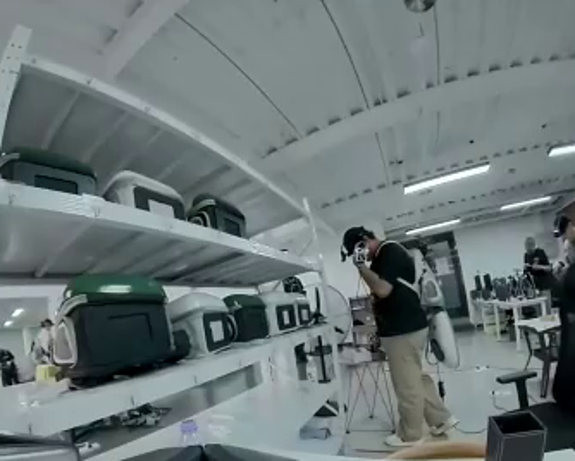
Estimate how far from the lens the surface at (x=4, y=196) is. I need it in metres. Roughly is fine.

0.3 m.

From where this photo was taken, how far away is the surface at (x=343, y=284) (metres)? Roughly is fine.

4.9 m.

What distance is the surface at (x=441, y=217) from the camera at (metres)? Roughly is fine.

5.3 m.

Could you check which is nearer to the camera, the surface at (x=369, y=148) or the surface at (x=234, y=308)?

The surface at (x=234, y=308).

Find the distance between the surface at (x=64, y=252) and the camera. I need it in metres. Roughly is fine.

0.6 m.

